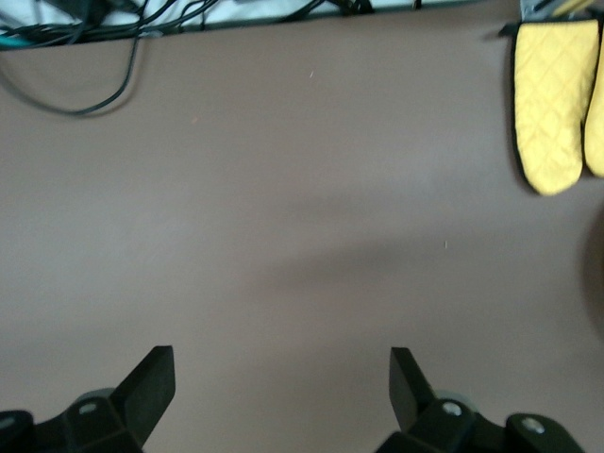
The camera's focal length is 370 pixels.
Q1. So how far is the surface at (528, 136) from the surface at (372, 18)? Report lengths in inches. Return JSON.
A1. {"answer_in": 10.2}

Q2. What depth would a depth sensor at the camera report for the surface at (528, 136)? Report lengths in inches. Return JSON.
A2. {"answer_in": 19.3}

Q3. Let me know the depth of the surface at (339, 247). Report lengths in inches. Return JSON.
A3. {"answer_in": 18.3}

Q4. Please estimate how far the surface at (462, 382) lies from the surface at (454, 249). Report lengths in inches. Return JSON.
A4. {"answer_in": 7.3}

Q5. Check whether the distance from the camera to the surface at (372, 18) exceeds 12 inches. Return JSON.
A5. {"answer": true}

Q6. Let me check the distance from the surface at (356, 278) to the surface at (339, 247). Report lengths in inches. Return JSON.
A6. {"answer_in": 1.8}

